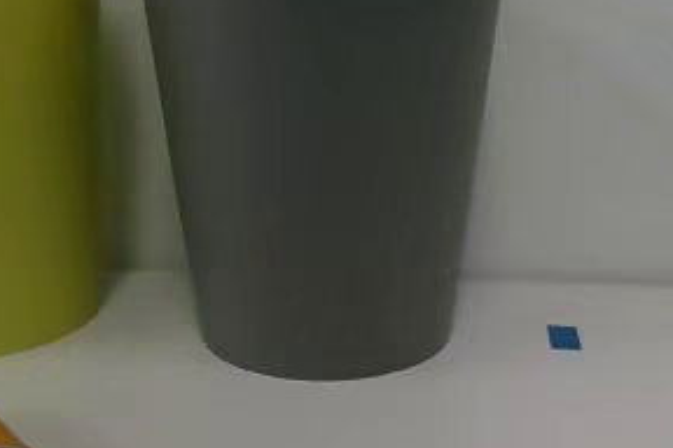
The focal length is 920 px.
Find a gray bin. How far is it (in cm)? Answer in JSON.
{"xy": [321, 143], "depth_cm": 44.9}
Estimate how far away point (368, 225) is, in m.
0.47
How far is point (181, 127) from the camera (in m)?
0.47
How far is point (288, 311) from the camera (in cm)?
49.3
